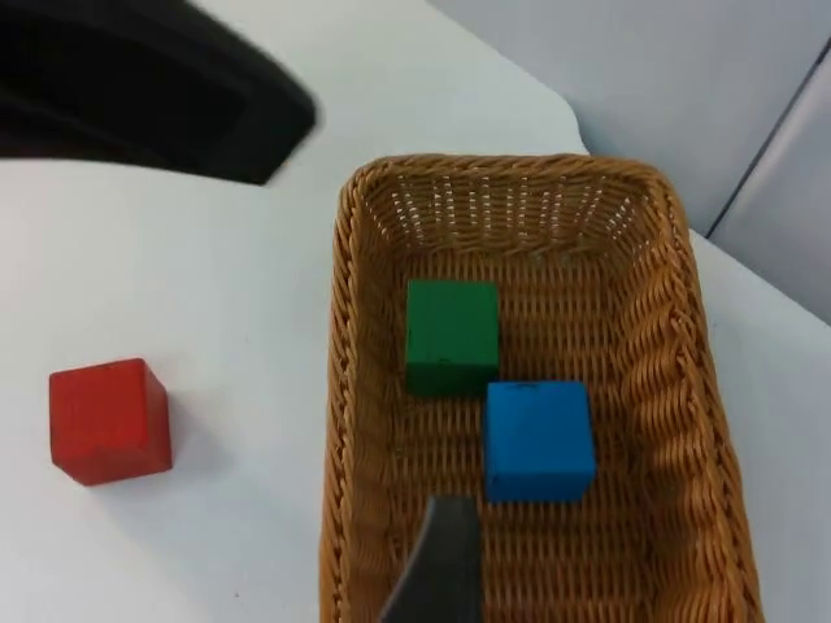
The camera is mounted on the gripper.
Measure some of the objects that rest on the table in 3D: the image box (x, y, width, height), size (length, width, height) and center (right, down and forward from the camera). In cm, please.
1. red cube: [49, 358, 124, 127], [5.1, 5.1, 5.1], [-16.1, 6.3, 42.8] cm

